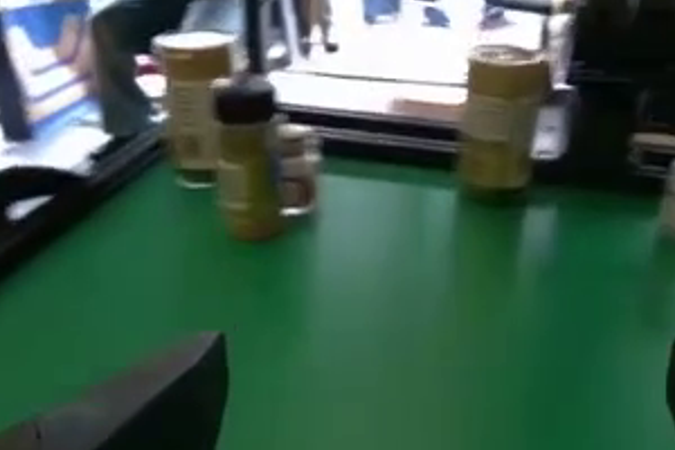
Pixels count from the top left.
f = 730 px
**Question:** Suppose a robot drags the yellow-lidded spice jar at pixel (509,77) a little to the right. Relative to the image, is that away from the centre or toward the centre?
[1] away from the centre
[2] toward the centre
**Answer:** 1

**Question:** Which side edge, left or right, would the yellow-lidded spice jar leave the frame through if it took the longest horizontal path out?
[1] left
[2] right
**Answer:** 1

